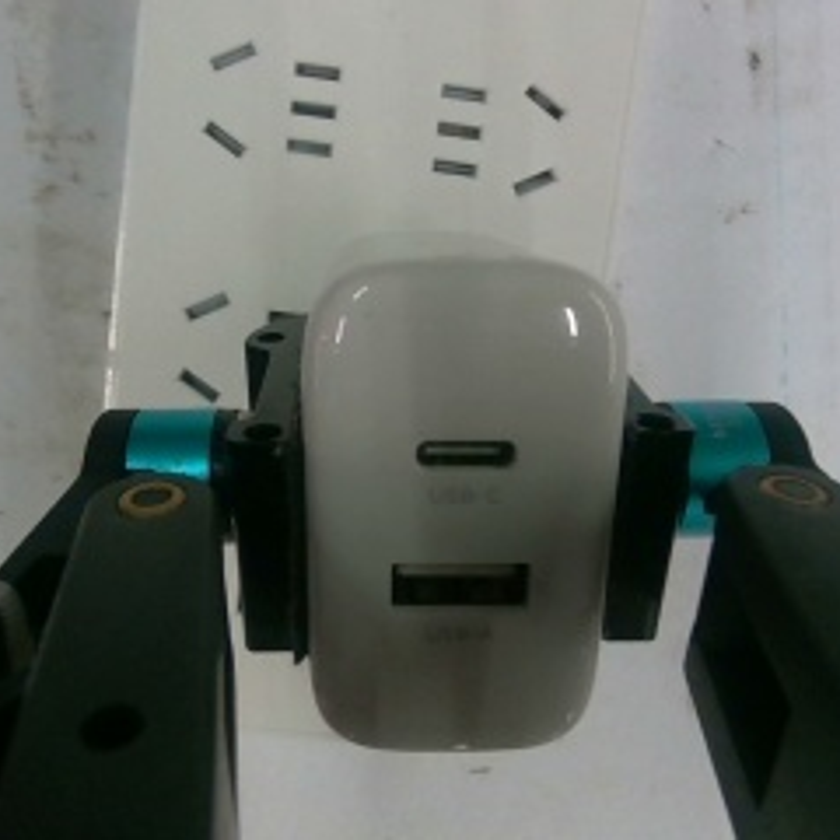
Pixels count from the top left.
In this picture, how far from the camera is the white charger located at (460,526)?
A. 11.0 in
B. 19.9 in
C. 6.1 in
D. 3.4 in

D.

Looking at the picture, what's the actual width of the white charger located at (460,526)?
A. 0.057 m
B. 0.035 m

B.

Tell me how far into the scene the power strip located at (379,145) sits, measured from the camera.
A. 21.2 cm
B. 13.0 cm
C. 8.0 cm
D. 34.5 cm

B.

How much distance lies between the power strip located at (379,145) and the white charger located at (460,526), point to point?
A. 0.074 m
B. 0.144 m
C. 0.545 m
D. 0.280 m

A.

